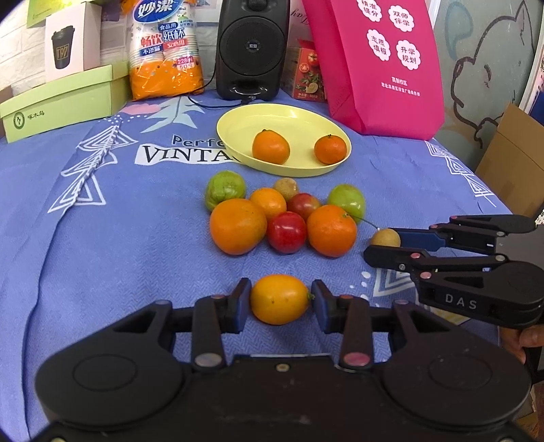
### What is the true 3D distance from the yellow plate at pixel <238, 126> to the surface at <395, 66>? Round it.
It's about 14 inches.

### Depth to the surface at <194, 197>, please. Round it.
The depth is 9 inches.

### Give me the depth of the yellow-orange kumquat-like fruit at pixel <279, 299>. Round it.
Maybe 5 inches.

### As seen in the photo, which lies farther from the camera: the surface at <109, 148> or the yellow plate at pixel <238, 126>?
The yellow plate at pixel <238, 126> is more distant.

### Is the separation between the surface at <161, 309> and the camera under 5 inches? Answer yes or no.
Yes.

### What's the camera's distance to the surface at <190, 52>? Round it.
Its depth is about 15 inches.

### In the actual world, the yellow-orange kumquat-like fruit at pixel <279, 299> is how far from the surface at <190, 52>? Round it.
~19 inches

